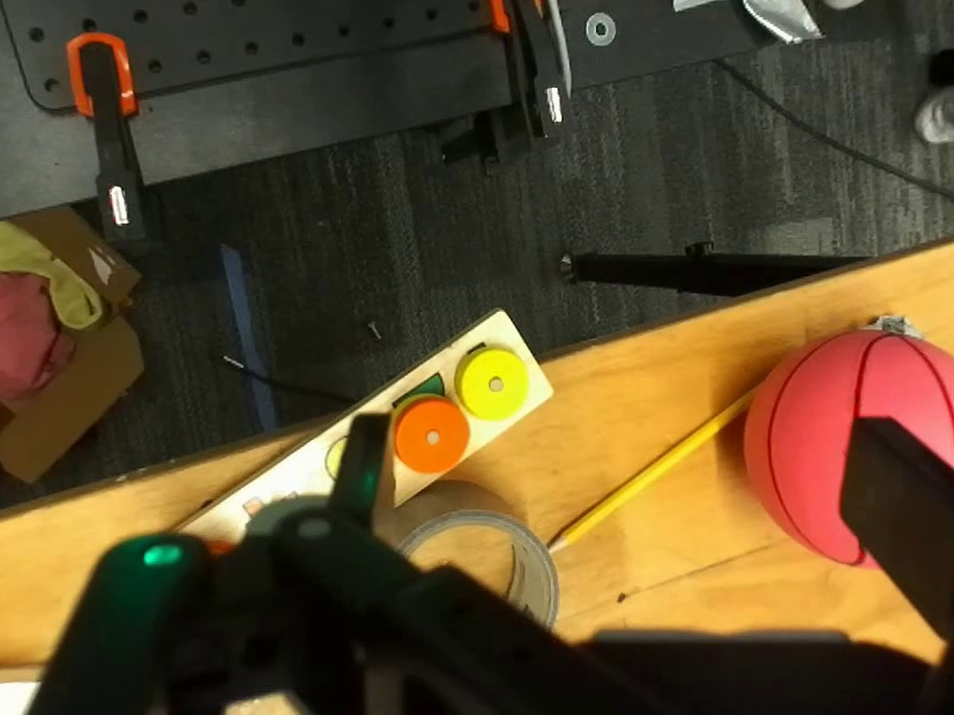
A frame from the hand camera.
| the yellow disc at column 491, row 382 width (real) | 0.036m |
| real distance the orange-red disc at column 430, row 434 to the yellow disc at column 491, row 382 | 0.042m |
